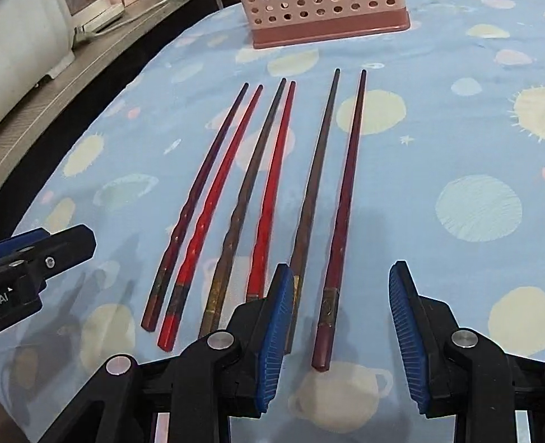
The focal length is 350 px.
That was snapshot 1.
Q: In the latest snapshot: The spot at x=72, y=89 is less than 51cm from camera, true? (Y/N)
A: Y.
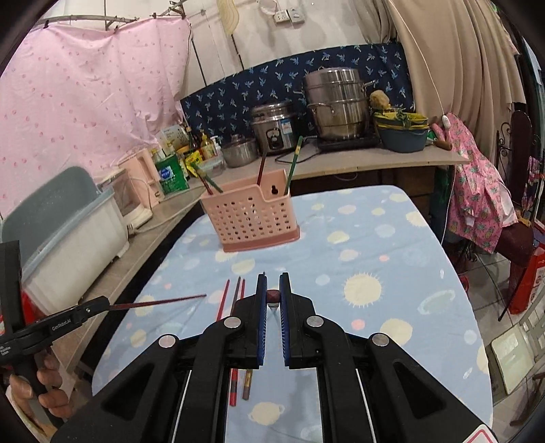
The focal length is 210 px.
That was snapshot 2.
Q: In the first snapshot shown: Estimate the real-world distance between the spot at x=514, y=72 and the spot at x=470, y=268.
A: 19cm.
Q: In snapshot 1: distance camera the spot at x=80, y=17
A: 52cm.
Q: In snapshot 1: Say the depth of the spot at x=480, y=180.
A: 17cm.
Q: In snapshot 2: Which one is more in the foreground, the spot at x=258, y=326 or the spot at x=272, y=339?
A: The spot at x=258, y=326.
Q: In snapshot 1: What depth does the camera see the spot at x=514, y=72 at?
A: 21cm.
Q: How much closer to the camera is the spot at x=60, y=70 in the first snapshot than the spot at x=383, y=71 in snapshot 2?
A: 36cm.
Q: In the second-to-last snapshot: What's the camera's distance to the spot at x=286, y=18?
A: 34cm.
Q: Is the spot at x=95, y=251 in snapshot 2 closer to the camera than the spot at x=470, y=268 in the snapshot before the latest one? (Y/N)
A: N.
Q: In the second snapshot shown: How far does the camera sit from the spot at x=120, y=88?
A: 67cm.
